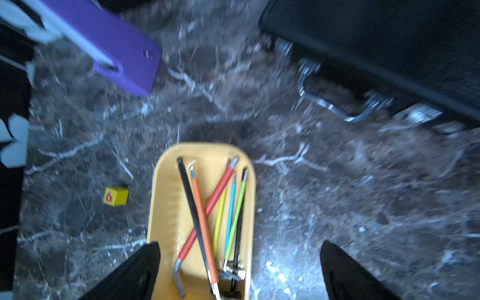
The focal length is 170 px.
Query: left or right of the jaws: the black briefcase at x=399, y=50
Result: My answer: right.
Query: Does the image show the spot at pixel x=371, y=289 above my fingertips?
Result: No.
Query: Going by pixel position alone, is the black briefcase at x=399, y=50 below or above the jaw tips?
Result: The black briefcase at x=399, y=50 appears above the jaw tips in the 2D image.
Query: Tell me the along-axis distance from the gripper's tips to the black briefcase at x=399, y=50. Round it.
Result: That'd be 16 cm.
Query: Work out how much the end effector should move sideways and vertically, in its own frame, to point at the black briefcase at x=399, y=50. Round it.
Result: Move the gripper 18 cm to the right and 10 cm up.
